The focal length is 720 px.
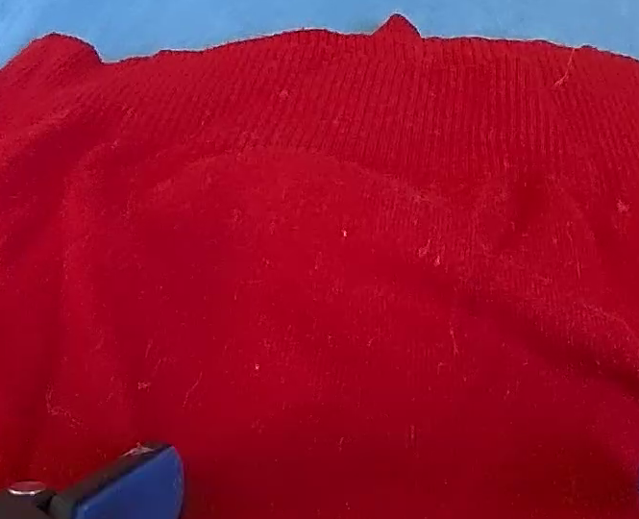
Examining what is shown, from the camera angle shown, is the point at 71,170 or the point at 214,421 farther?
the point at 71,170

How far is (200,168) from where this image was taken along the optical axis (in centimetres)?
21.4

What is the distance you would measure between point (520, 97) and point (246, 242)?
114 mm

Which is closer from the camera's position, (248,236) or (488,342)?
(488,342)

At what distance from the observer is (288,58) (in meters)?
0.255

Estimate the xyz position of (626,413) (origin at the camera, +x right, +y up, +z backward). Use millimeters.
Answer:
(73, -37, -156)

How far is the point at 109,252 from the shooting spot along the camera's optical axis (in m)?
0.193

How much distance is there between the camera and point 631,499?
14.2 centimetres

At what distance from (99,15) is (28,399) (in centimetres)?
18.9

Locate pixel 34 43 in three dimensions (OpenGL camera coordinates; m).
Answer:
(-0.121, 0.089, -0.272)

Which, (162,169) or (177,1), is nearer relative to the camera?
(162,169)

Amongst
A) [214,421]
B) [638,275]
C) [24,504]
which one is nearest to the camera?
[24,504]

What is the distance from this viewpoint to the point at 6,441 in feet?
0.502

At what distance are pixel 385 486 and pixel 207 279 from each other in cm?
7.3

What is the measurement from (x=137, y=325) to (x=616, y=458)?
121 millimetres

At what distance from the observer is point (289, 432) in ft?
0.519

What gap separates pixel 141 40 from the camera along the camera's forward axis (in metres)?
0.274

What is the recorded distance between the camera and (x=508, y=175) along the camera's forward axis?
0.214 m

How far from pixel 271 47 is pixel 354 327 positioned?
0.131 m

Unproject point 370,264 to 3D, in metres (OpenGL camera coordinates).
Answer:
(0.013, -0.001, -0.185)

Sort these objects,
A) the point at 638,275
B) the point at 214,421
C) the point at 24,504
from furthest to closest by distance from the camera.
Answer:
the point at 638,275
the point at 214,421
the point at 24,504

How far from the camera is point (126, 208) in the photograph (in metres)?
0.205

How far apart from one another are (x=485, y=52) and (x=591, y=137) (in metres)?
0.058
